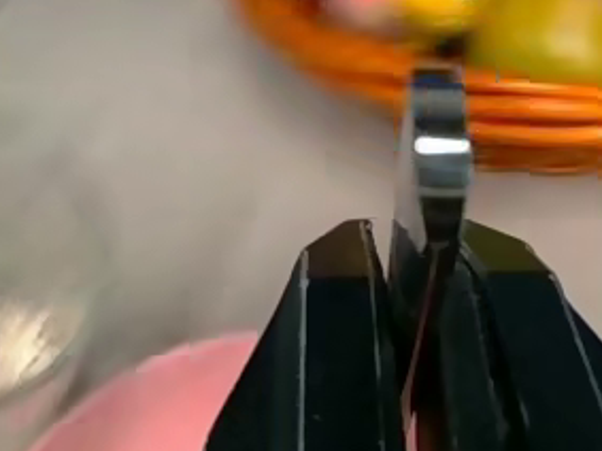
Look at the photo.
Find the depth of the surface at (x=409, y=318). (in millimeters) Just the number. 74
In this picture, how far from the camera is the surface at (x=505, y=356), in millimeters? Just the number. 68
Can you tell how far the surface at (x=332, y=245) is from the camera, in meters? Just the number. 0.084
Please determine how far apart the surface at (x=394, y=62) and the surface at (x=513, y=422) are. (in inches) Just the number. 8.9
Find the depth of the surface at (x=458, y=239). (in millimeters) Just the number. 67
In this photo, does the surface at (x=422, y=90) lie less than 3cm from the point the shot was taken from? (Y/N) N
